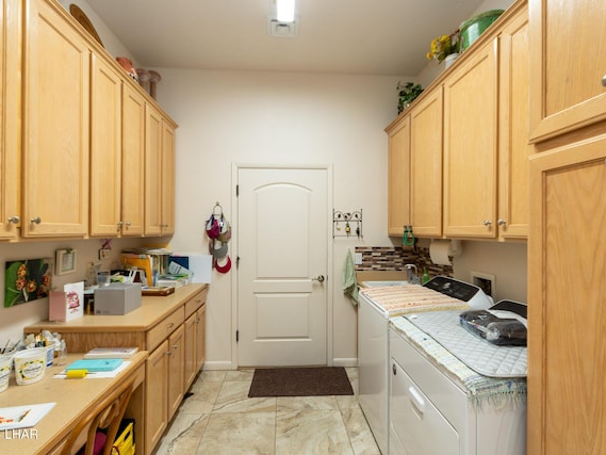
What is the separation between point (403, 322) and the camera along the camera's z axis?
5.18ft

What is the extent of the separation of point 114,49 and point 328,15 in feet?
5.70

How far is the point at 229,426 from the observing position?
2074 mm

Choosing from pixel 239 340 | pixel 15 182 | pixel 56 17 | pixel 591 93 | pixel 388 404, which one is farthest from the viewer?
pixel 239 340

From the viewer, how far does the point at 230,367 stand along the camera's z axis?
2.87m

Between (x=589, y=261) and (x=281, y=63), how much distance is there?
2.75m

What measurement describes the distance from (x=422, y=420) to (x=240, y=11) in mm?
2697

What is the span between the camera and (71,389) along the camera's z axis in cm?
118

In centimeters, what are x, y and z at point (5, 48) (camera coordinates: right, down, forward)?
(-111, -67, 110)

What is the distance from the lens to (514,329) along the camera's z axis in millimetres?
1198

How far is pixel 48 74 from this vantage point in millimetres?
1299

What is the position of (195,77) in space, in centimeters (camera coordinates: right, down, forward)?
(-105, -147, 287)

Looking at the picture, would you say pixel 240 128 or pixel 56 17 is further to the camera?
pixel 240 128

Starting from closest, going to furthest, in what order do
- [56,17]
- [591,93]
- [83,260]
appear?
[591,93] → [56,17] → [83,260]

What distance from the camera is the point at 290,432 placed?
6.64ft

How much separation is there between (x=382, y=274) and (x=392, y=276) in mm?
96

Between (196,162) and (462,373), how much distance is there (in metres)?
2.70

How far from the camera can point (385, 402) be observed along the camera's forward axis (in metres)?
1.71

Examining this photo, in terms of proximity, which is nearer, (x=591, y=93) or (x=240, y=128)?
(x=591, y=93)

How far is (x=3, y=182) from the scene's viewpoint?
1090 mm

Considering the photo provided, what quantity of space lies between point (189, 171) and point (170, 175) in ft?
0.62

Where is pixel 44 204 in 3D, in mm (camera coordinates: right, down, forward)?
(-1124, -102, 1279)

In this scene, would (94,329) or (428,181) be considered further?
(428,181)
